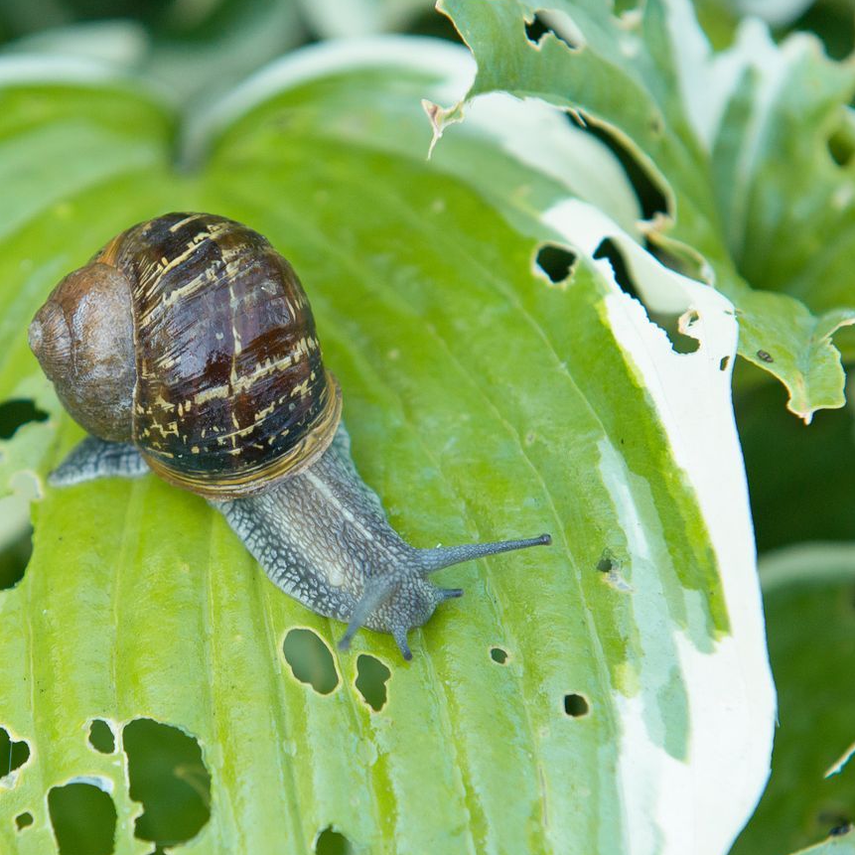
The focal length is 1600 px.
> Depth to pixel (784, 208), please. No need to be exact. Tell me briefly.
Estimated at 18 centimetres.
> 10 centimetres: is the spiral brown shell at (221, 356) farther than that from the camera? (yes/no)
yes
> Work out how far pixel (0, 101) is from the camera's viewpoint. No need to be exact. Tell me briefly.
I'd say 20 centimetres.
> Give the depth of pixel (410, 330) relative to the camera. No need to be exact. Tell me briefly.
Somewhere near 17 centimetres.
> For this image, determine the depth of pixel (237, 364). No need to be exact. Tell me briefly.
Roughly 16 centimetres from the viewpoint.
